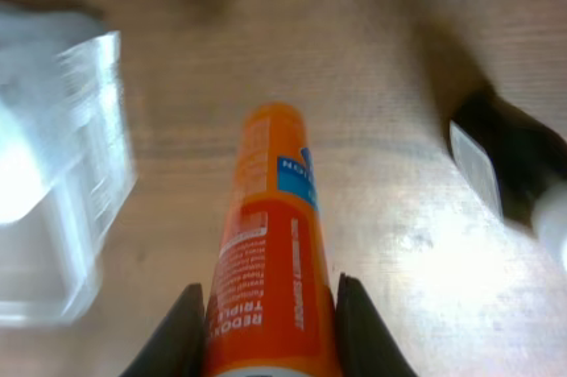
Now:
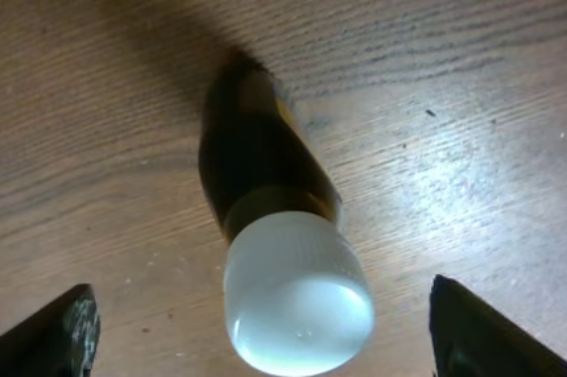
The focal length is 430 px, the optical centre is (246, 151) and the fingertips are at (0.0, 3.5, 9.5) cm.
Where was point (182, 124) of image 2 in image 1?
[423, 124]
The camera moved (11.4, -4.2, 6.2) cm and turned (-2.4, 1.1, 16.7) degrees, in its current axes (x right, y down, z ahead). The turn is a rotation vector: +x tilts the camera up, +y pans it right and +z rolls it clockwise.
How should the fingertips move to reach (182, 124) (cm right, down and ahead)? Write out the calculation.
Same point in image 1: (423, 124)
Lens distortion: small
Corrected for the turn = (423, 124) rotated by (2.4, -1.1, -16.7) degrees = (397, 58)
Disparity in x = 397 - 182 = 215 px
Pixels from centre = 397 - 246 = 151 px
Depth = (focal length · move right - pixels from centre · move ahead) / disparity = (430 · 11.4 - 151 · 6.2) / 215 = (4902 - 936.2) / 215 = 3965.8 / 215 = 18.4 cm
Right of the camera = (x - centre x) · depth / focal length = (182 - 246) · 18.4 / 430 = -2.7 cm
Down from the camera = (y - centre y) · depth / focal length = (124 - 151) · 18.4 / 430 = -1.2 cm
From the fingertips = (right, down, depth) - fingertips = (-2.7, -1.2, 18.4) - (0.0, 3.5, 9.5) = (-2.7, -4.7, 8.9) cm
Between the fingers? no
